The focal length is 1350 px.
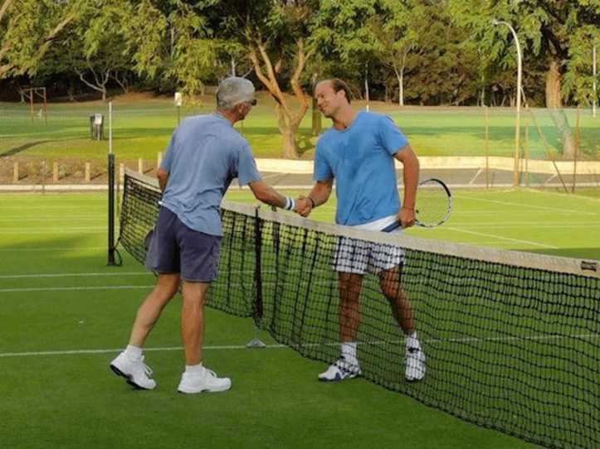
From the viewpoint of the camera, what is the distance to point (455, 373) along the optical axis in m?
9.78

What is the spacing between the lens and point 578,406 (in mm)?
8795

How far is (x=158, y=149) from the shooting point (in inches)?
2179

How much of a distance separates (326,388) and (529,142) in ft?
154

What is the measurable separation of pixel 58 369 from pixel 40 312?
3.31 metres

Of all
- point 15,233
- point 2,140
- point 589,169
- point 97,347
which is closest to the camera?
point 97,347

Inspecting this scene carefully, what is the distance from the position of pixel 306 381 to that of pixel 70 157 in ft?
133

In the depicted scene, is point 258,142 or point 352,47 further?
point 258,142

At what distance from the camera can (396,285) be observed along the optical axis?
9504 mm

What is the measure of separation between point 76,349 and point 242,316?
2.34 m

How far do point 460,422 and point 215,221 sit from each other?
2089 mm

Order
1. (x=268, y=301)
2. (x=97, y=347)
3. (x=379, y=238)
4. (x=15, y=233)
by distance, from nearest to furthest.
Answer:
1. (x=379, y=238)
2. (x=97, y=347)
3. (x=268, y=301)
4. (x=15, y=233)

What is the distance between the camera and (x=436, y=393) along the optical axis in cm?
924

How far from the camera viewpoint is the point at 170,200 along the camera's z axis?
29.5 feet

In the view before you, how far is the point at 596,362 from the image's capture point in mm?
10428

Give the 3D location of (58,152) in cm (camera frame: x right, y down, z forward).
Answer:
(-951, -283, 5311)

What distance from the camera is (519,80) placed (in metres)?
40.0

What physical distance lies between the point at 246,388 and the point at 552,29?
47.6 m

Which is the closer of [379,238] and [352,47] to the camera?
[379,238]

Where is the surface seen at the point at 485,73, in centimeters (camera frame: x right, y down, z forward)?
(806, -660, 5904)

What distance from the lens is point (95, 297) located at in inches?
578

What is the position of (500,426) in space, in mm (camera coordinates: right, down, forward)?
(1217, 1230, 8247)
